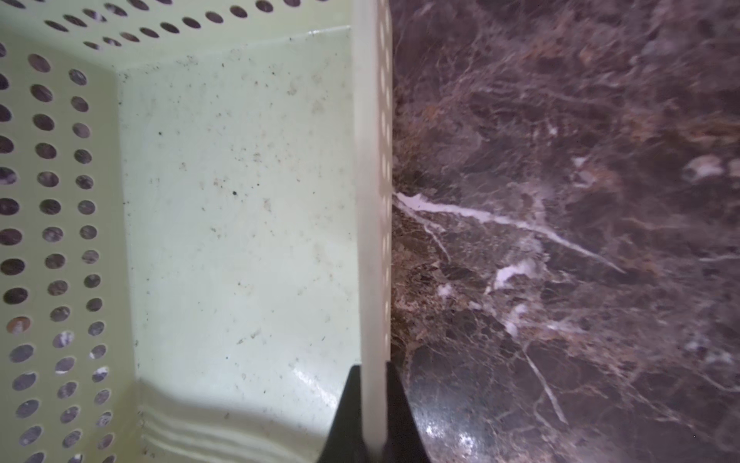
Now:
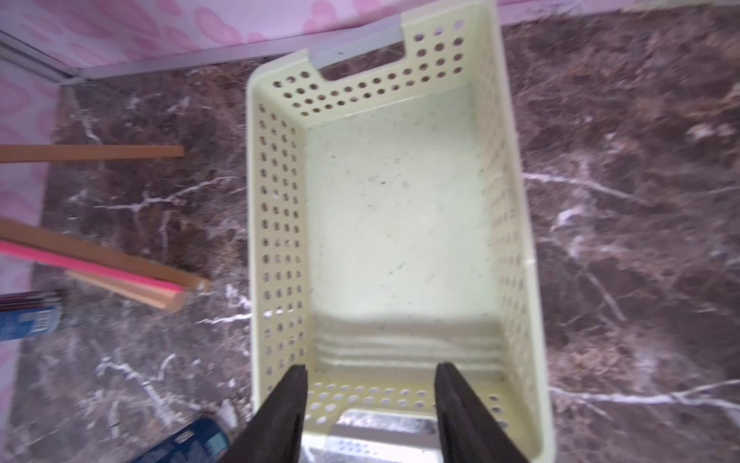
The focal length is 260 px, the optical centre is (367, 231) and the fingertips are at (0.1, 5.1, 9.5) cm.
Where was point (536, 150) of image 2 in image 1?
[475, 172]
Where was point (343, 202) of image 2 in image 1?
[175, 216]
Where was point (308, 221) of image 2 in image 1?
[128, 236]
